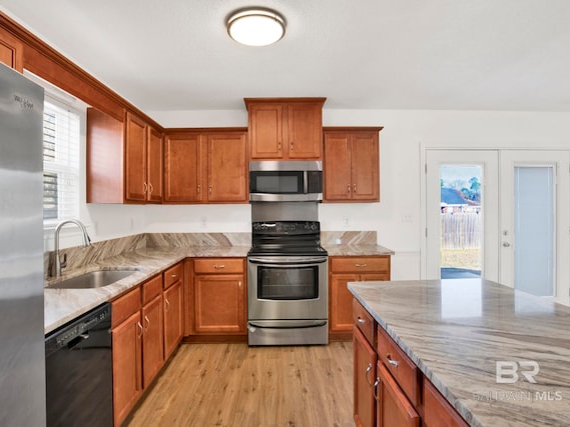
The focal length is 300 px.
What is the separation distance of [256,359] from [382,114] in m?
3.01

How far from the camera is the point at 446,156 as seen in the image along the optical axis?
3.66m

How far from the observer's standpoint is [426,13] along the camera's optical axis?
73.4 inches

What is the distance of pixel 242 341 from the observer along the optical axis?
3.00 meters

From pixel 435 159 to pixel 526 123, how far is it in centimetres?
119

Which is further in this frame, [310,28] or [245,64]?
[245,64]

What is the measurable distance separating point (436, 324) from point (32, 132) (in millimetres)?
1457

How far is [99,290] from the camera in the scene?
5.33 ft

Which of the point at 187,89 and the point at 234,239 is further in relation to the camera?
the point at 234,239

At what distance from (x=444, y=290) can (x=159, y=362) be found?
206cm

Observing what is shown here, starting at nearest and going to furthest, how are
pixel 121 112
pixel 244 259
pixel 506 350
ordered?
pixel 506 350 < pixel 121 112 < pixel 244 259

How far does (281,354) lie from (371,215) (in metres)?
1.87

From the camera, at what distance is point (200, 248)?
11.0ft

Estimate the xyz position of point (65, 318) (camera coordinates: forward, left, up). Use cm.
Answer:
(123, 91, -44)

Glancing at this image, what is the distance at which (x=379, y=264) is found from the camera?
2995 millimetres

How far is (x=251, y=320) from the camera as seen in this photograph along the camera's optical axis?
9.51 ft

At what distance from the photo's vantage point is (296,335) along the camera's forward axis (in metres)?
2.90

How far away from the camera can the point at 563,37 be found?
219cm

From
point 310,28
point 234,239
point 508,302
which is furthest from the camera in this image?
point 234,239

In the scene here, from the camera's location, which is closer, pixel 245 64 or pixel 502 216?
pixel 245 64

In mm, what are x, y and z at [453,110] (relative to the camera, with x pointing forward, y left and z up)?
(3675, -1999, 1231)

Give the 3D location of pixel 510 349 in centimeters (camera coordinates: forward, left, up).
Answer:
(92, -66, -40)

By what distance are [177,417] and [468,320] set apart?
1.82 metres
